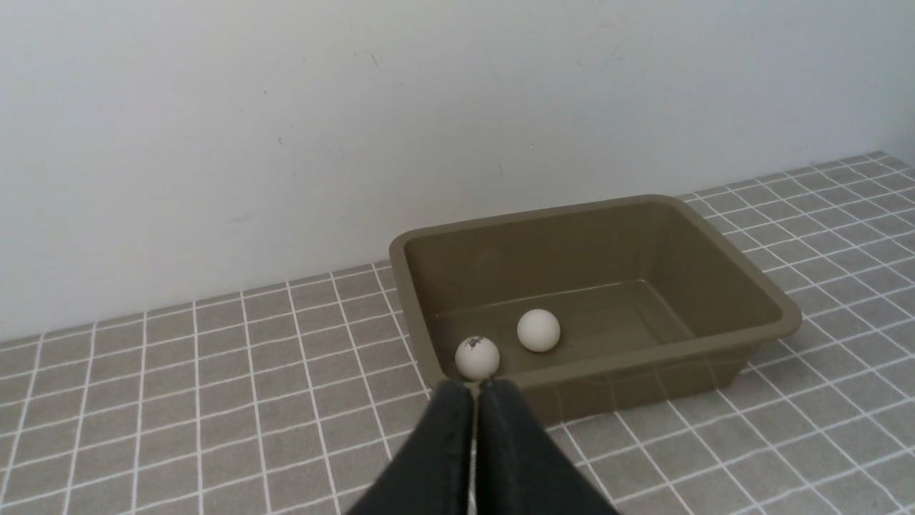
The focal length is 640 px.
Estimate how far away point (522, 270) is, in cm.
66.0
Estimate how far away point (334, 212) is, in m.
0.685
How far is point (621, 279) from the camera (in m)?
0.703
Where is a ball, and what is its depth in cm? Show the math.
Position in the image: (538, 324)
Endpoints: (517, 330), (560, 330)
Apparent size = 560 − 517 = 43 px
True size ≈ 4.0 cm
Depth = focal length × true size ÷ apparent size = 640 × 4.0 ÷ 43 = 59.5 cm
